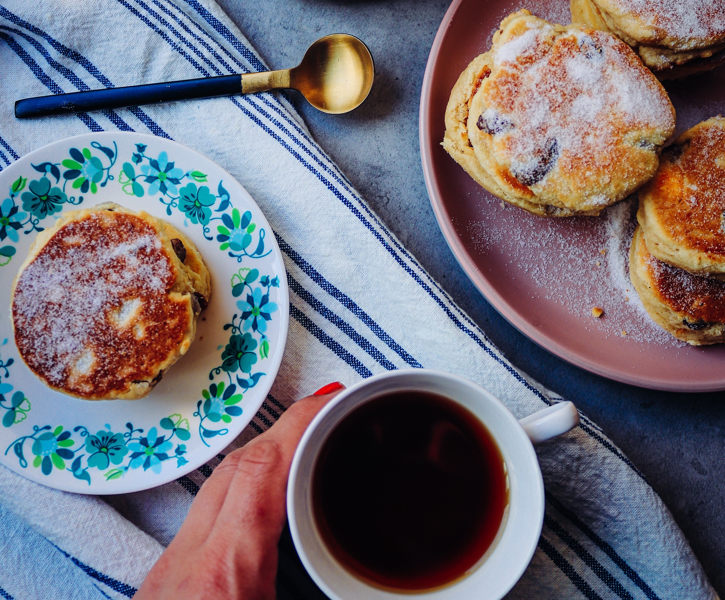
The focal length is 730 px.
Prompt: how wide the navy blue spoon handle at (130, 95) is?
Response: I'd say 0.7 cm.

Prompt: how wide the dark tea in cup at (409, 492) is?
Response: I'd say 7.0 cm.

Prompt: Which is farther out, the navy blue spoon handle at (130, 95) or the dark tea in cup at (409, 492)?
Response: The navy blue spoon handle, I'd say.

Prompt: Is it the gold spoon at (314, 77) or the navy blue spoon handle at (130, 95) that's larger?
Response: The gold spoon is larger.

